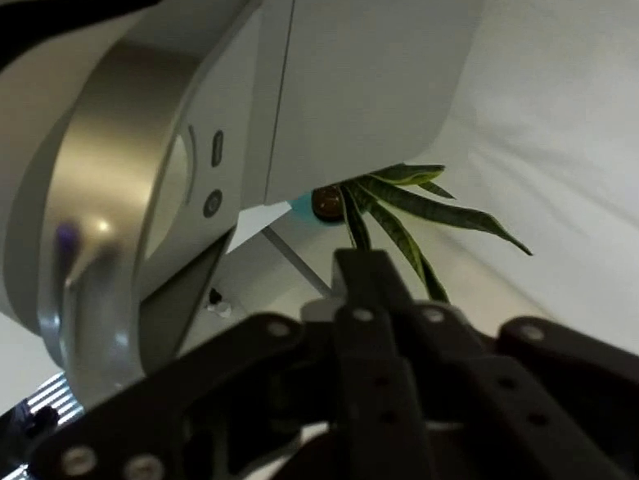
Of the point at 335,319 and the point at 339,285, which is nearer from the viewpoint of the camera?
the point at 335,319

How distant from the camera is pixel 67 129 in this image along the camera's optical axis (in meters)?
0.142

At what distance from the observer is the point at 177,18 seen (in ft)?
0.590

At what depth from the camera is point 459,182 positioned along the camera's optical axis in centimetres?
110.1

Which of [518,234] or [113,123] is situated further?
[518,234]

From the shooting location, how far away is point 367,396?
95 mm

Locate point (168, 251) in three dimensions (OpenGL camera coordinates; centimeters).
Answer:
(-6.4, -0.5, -24.8)

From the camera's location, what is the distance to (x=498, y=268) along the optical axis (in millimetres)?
1187

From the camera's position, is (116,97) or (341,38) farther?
(341,38)

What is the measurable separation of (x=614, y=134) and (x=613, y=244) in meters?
0.193

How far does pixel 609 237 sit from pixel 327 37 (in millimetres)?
780

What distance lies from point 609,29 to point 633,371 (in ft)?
2.283

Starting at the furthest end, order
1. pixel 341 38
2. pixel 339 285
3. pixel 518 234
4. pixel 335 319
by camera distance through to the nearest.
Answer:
pixel 518 234
pixel 341 38
pixel 339 285
pixel 335 319

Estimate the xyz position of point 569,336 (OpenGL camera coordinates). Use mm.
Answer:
(49, -19, -126)

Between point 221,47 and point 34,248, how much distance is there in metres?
0.078

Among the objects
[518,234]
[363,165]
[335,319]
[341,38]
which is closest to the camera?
[335,319]

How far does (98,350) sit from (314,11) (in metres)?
0.157

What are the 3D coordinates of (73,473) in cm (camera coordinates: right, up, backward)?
(-3.4, -3.2, -8.1)

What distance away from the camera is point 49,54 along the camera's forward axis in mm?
172

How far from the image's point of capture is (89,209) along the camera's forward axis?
0.137m

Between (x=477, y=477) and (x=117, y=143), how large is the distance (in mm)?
105

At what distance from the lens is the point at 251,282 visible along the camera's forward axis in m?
1.262

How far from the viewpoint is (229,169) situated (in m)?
0.246
